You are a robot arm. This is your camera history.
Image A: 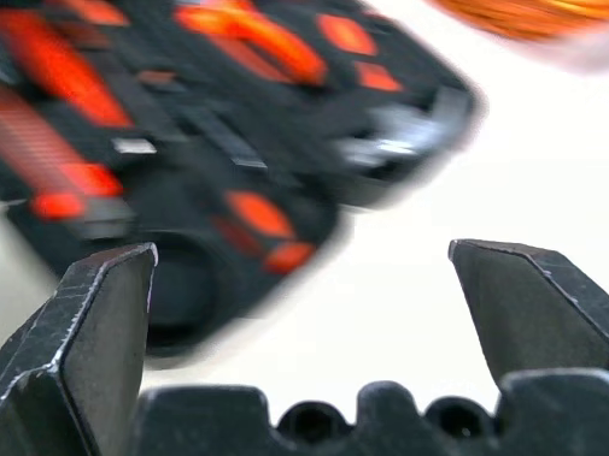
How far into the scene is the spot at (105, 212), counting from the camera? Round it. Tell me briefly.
About 22 centimetres.
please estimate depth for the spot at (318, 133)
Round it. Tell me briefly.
Maybe 28 centimetres.
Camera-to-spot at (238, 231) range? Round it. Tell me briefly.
Somewhere near 24 centimetres.
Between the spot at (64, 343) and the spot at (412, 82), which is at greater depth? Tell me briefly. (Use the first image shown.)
The spot at (412, 82), I'd say.
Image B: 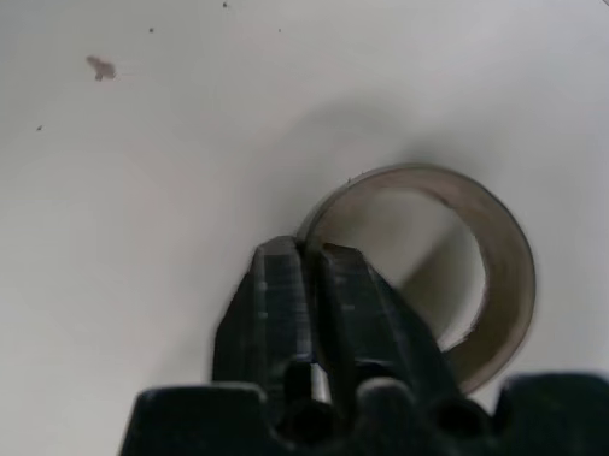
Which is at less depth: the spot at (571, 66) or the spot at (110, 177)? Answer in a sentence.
That would be the spot at (110, 177).
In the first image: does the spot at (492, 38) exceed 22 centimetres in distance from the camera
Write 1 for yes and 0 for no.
1
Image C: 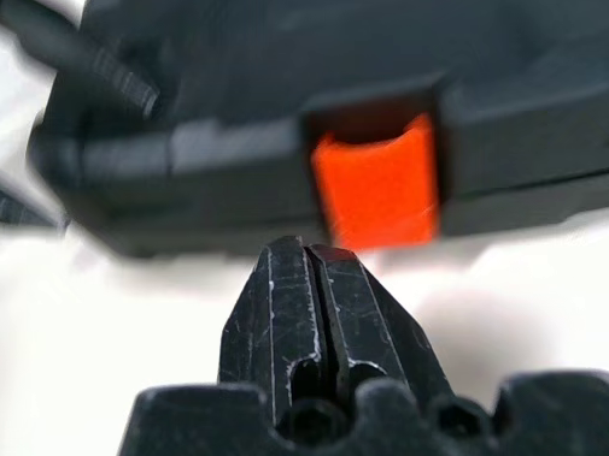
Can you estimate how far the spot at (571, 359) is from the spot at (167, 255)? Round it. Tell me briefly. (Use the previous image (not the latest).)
10 centimetres or so.
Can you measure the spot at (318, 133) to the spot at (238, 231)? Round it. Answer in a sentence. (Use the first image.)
It's about 8 centimetres.
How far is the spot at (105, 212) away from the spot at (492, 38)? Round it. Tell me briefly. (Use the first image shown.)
About 37 centimetres apart.
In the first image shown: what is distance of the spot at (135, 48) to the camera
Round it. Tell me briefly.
About 28 centimetres from the camera.
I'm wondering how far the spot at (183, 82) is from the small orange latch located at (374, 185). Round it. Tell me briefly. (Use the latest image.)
Roughly 7 centimetres in a straight line.
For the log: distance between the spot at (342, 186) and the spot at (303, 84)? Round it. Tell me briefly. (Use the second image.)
Somewhere around 3 centimetres.
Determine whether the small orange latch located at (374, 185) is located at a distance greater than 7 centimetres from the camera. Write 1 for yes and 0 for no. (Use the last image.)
1
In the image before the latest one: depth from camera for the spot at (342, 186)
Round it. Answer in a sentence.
It's about 12 centimetres away.
